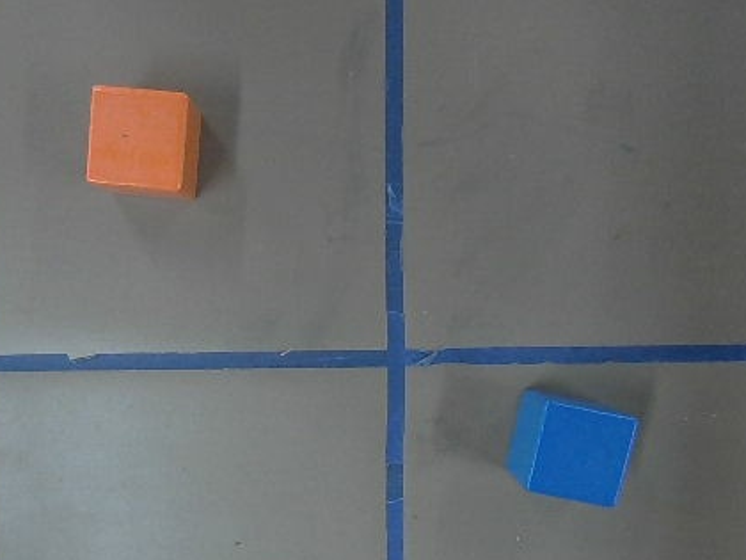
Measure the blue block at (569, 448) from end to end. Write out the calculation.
Physical size ≈ 6.1 cm
Opposite edges: (514, 436), (628, 462)
Apparent size = sqrt((628 - 514)^2 + (462 - 436)^2) = 117 px
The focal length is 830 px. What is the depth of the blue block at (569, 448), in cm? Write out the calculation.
Distance = focal length * physical size / apparent size = 830 * 6.1 / 117 = 43.3 cm
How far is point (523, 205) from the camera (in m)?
0.463
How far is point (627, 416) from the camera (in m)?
0.428
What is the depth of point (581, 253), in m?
0.465
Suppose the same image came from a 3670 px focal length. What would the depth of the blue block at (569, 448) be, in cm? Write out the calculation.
Distance = focal length * physical size / apparent size = 3670 * 6.1 / 117 = 191.3 cm
